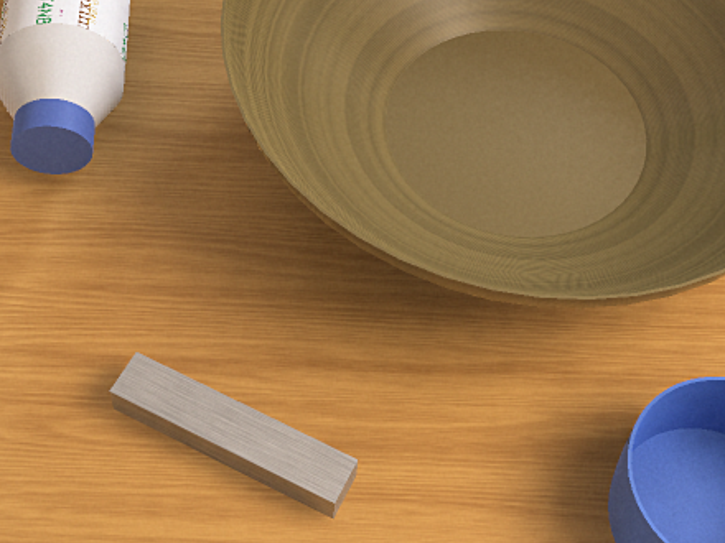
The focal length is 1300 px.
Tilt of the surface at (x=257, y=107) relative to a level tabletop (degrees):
53
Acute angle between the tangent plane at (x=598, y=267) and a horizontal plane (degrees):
36
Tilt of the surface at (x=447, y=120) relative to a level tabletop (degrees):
0
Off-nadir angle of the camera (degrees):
32
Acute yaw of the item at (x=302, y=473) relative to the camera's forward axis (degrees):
68
